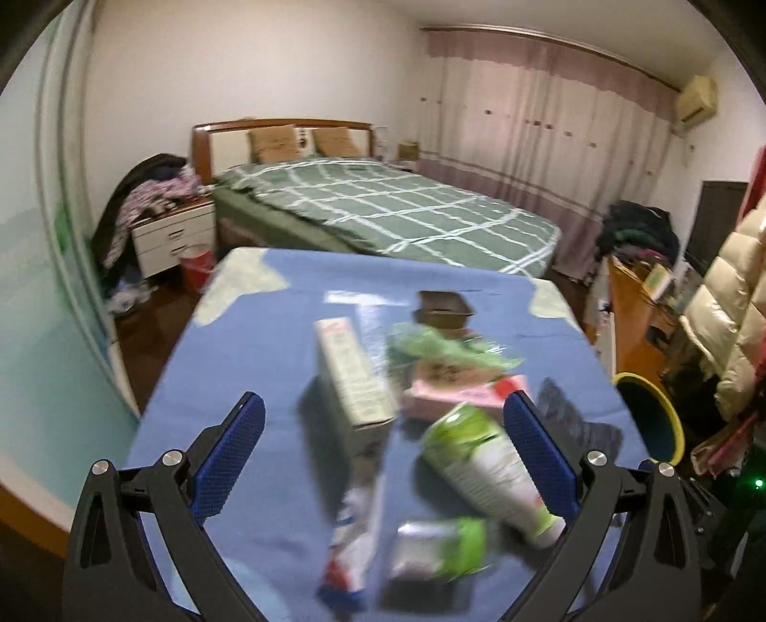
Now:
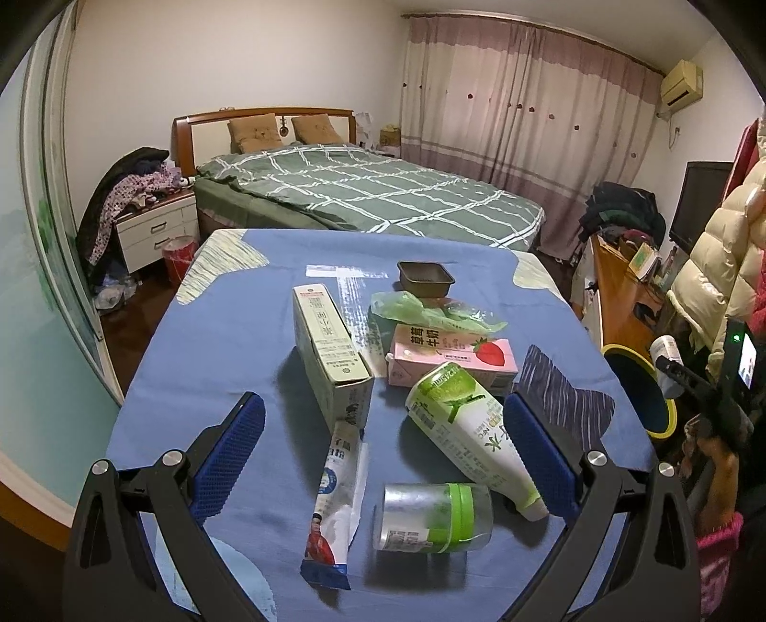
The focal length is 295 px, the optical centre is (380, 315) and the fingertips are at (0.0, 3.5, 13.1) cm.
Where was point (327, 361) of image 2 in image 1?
[349, 402]
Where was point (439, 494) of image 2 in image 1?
[451, 528]
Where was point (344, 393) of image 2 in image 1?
[366, 433]
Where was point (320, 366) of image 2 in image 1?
[341, 406]
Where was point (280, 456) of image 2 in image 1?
[298, 485]
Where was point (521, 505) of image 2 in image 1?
[531, 535]
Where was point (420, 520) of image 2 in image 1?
[432, 552]
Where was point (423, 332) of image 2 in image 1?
[442, 368]
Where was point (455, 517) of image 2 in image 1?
[465, 549]
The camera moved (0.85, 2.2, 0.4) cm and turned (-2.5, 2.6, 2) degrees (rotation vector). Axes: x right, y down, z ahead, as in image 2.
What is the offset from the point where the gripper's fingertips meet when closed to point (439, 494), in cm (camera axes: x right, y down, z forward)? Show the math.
In image 1: (451, 528)
Lens distortion: too large to triangulate
Depth ≈ 15.9 cm
Right of the camera ≈ 3.7 cm
Down from the camera ≈ 11.3 cm
From the fingertips = (right, down, depth) − fingertips = (3.7, 11.3, 15.9) − (0.0, 3.5, 13.1) = (3.7, 7.8, 2.8) cm
Between the fingers? no
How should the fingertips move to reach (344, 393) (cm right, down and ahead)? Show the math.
In image 1: (366, 433)
Lens distortion: too large to triangulate
Depth ≈ 19.6 cm
Right of the camera ≈ -2.4 cm
Down from the camera ≈ 5.4 cm
From the fingertips = (right, down, depth) − fingertips = (-2.4, 5.4, 19.6) − (0.0, 3.5, 13.1) = (-2.4, 1.9, 6.5) cm
Between the fingers? no
